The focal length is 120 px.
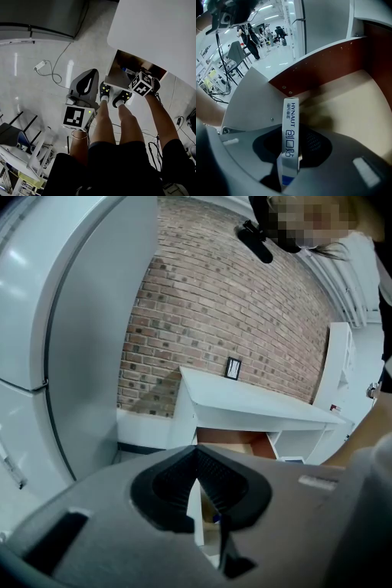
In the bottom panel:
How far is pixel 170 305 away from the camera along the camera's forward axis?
0.62m

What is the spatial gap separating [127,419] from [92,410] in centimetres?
40.5

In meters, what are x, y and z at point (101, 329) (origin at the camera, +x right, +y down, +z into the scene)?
(-0.355, -0.239, 0.332)

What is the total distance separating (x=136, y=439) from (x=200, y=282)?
4.094ft

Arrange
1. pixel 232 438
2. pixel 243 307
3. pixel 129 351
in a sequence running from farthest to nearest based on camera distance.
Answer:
pixel 243 307, pixel 129 351, pixel 232 438

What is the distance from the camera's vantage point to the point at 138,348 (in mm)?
657

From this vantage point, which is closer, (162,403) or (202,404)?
(202,404)

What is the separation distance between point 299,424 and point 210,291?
898 mm

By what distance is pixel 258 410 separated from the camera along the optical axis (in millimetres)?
220

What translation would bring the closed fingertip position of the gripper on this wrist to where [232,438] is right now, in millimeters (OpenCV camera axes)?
(131, 120, 290)

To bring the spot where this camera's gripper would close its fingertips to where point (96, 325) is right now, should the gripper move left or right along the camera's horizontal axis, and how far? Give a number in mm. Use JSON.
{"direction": "left", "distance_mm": 350}

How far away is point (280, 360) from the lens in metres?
0.91

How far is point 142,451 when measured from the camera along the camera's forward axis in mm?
878

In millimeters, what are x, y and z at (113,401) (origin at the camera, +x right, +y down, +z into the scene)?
(-509, 62, 627)

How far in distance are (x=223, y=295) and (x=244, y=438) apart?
0.88 meters

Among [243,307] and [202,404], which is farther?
[243,307]

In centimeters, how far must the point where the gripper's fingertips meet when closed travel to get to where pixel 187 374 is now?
40.6

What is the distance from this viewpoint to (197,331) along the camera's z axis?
703 mm

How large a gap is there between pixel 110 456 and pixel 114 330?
0.80 m

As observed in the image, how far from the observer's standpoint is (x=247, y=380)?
895 millimetres

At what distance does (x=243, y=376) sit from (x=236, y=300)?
576 mm

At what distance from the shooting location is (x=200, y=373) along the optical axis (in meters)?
0.67

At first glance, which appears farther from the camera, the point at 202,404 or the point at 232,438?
the point at 232,438

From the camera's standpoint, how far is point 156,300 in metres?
0.59

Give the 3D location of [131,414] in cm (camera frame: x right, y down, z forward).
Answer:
(-46.2, 16.6, 76.8)

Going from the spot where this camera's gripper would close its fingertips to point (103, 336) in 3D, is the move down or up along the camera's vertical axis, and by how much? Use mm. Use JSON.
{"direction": "up", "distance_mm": 269}

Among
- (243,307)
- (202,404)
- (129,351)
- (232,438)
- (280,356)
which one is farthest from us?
(280,356)
